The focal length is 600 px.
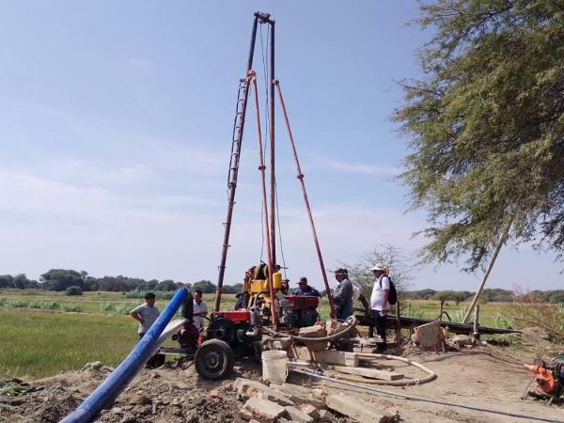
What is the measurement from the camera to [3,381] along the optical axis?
7572 mm

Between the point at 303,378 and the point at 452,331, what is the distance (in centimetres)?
545

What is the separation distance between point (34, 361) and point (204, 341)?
260 inches

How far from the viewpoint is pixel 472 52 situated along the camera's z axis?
11186 millimetres

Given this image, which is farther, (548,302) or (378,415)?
(548,302)

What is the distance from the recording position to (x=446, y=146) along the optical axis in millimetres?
12445

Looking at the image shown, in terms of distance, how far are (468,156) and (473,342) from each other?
3.84m

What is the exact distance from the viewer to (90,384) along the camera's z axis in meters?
8.39

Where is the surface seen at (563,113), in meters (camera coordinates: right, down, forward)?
(4.68, -1.63, 9.71)

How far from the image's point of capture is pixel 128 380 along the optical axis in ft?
20.4

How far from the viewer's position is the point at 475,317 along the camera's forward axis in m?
12.9

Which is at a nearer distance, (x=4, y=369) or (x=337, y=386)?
(x=337, y=386)

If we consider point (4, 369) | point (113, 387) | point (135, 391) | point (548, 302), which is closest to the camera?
point (113, 387)

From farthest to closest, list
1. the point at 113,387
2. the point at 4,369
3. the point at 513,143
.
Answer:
the point at 4,369, the point at 513,143, the point at 113,387

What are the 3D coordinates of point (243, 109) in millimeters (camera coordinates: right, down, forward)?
(-818, -2206, 12998)

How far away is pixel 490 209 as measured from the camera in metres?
10.7

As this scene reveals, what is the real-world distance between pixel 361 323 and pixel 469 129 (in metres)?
4.91

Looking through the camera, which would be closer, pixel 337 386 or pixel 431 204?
pixel 337 386

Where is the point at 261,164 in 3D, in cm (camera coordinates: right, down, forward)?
(-42, -97, 1252)

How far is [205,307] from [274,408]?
643cm

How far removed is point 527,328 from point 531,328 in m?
0.12

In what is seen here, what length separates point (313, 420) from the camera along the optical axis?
6327mm

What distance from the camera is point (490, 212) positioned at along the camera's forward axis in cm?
1062
